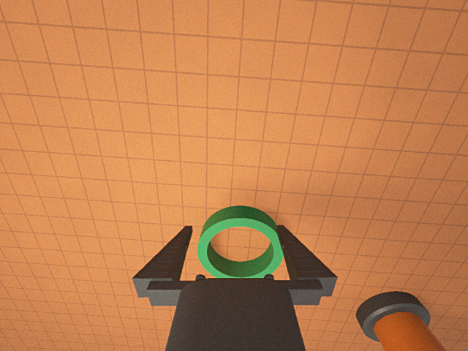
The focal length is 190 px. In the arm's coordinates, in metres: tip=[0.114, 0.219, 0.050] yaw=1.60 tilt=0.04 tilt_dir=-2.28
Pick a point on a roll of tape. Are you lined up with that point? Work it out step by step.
Roll of tape: pixel (239, 267)
Spot straight below the gripper: (235, 189)
Offset right in the picture: about 0.005 m
Offset up in the picture: about -0.108 m
Picture right, in the arm's axes = (cos(yaw), sin(yaw)) = (cos(1.60), sin(1.60)) = (-0.029, 1.000)
Picture up, in the arm's axes = (-sin(yaw), cos(yaw)) = (-1.000, -0.029)
Move = offset right * picture right + offset up * picture up = 0.005 * (-0.029, 1.000) + (-0.108) * (-1.000, -0.029) = (0.108, 0.008) m
Target = tip + move = (0.114, 0.219) + (0.108, 0.008) = (0.222, 0.227) m
Distance to move = sqrt(0.108^2 + 0.008^2) = 0.108 m
Lined up (within 0.02 m)? 0.108 >= 0.02, so no
